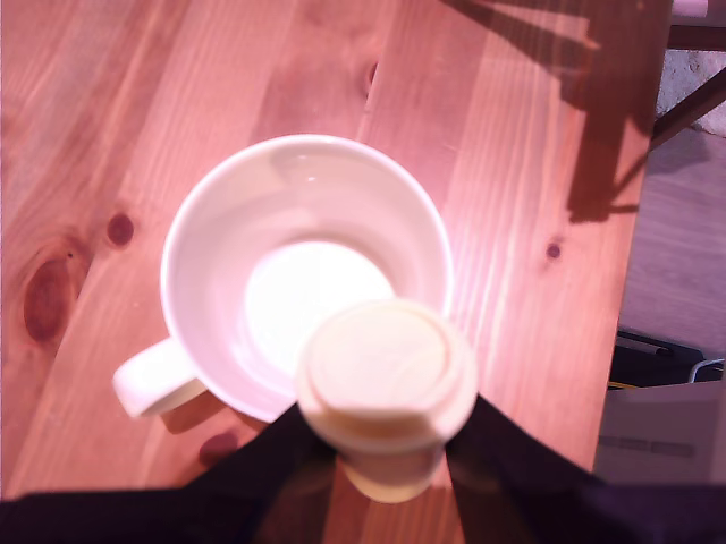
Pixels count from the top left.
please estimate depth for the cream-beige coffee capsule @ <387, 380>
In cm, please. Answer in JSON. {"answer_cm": 8.4}
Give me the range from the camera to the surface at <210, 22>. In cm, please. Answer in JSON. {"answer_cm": 24.0}
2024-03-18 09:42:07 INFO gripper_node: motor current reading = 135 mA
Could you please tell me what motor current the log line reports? 135 mA
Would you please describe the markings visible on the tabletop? The tabletop shows streaky wood grain with several dark, rounded knots.
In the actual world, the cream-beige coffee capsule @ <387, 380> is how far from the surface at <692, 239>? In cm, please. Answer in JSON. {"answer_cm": 148.8}
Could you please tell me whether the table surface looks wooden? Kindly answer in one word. Yes
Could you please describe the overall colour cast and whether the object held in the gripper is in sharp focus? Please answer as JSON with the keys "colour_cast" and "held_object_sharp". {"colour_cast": "pinkish", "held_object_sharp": false}
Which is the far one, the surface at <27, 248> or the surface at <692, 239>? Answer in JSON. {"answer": "surface at <692, 239>"}
